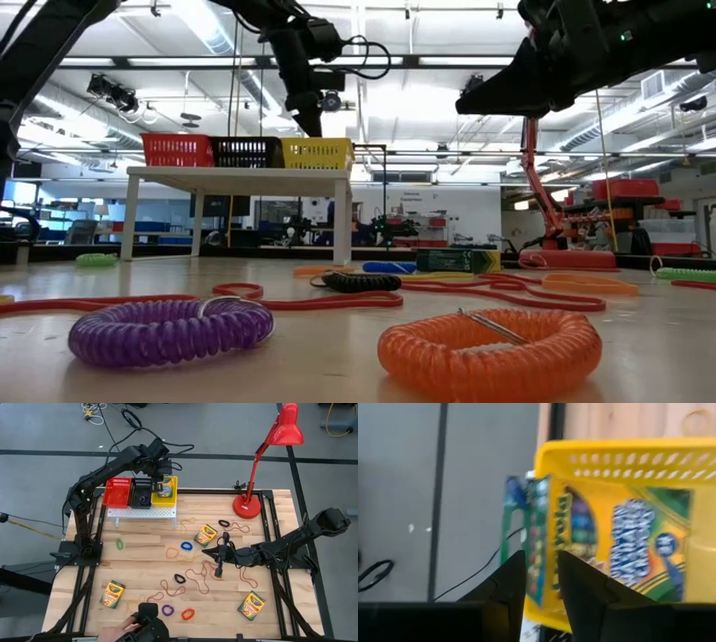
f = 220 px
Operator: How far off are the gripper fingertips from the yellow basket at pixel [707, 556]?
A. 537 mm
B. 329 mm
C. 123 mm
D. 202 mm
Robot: C. 123 mm
